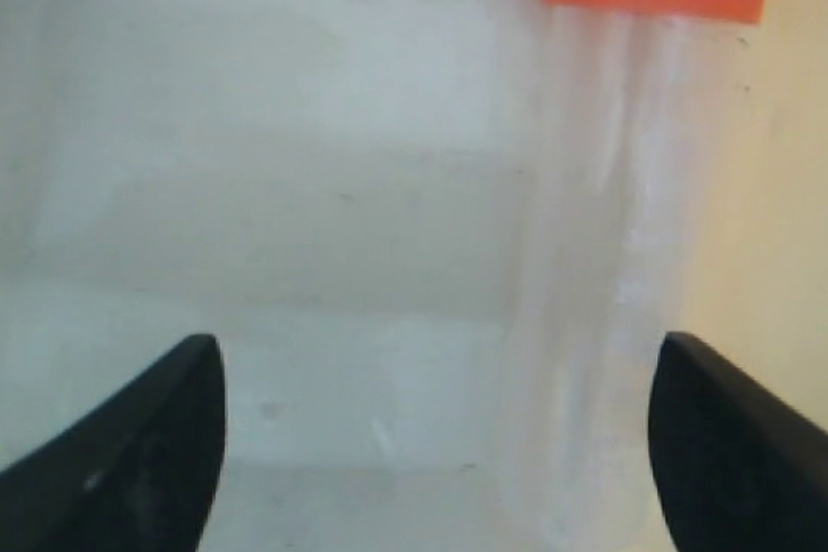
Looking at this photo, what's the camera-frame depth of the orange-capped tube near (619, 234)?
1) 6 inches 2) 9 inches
1)
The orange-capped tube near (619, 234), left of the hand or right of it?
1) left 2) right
2)
